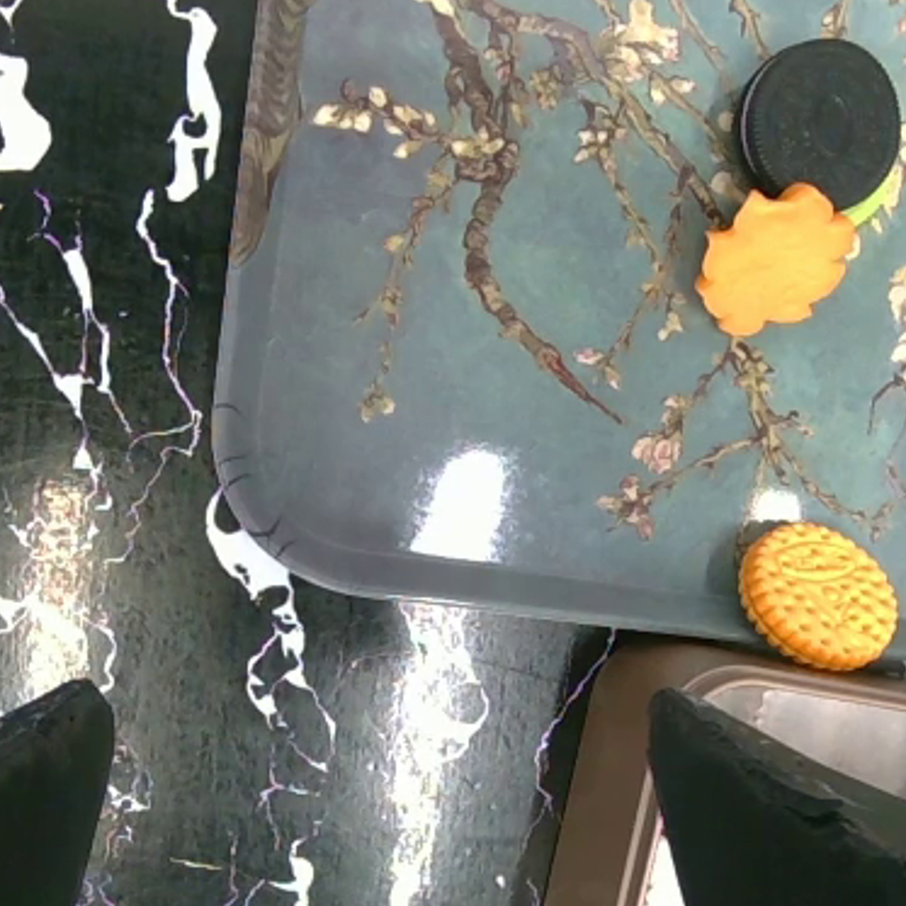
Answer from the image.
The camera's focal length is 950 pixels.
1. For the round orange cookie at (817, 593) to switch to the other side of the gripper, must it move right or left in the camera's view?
left
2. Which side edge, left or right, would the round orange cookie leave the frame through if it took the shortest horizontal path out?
right
